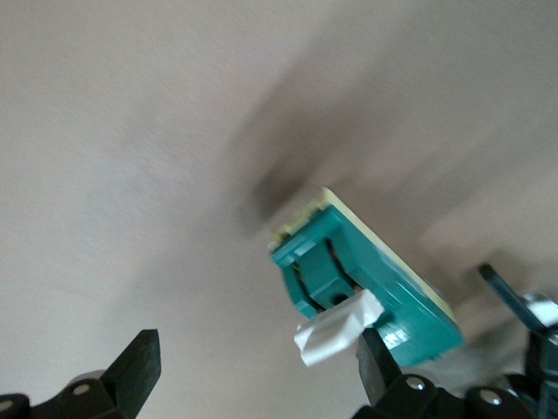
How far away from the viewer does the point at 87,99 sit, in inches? 6.5
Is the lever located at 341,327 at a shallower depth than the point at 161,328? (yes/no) Yes.
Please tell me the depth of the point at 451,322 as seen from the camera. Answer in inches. 7.6
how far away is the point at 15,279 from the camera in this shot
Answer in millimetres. 223
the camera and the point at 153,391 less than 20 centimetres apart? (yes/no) No.
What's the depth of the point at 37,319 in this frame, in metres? 0.240
